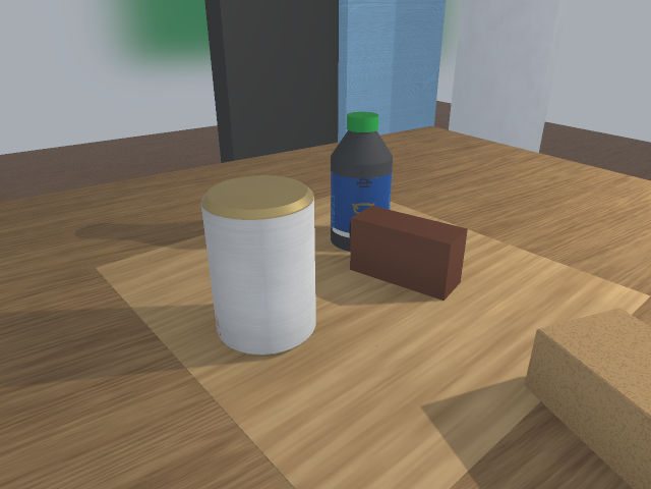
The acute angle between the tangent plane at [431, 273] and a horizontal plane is 90 degrees.
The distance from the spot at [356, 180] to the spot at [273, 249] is 17.3 cm.
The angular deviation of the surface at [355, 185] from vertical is 0 degrees.
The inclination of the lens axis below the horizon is 26 degrees.
